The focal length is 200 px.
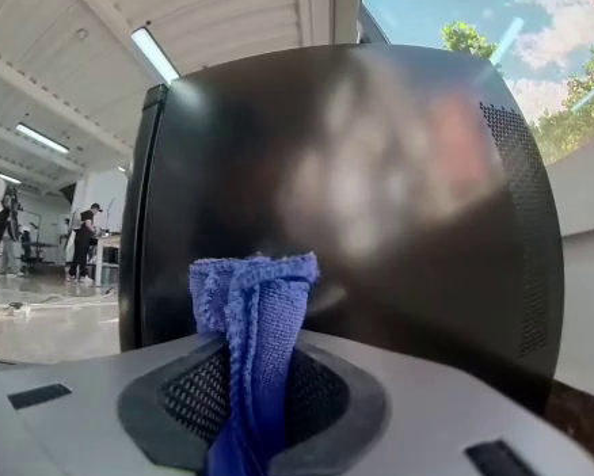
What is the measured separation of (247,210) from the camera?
0.12 metres

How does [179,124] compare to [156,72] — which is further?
[156,72]

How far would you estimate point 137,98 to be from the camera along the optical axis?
7.099 feet

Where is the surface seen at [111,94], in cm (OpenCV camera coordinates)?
(-275.6, -222.6, 188.3)

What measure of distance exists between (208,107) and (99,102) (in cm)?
408.5

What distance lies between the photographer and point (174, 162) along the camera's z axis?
0.13 meters

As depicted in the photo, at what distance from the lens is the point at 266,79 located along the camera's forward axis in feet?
0.44

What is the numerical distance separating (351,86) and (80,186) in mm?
6351

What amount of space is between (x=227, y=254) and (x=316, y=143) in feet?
0.30

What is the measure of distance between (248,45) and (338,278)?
308.2cm

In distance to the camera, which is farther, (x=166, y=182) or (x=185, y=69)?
(x=185, y=69)

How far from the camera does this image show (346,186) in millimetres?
122

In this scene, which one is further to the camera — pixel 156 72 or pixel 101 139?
pixel 101 139

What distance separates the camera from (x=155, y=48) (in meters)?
1.32

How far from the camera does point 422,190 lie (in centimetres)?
11.9

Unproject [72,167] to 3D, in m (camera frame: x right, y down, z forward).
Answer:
(-5.361, -1.674, 2.945)

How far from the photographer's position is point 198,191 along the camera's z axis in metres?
0.13

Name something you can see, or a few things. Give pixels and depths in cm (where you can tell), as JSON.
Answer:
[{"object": "blue woven cloth", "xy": [255, 299]}, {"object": "shiny black mini fridge", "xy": [388, 175], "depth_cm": 12.1}]
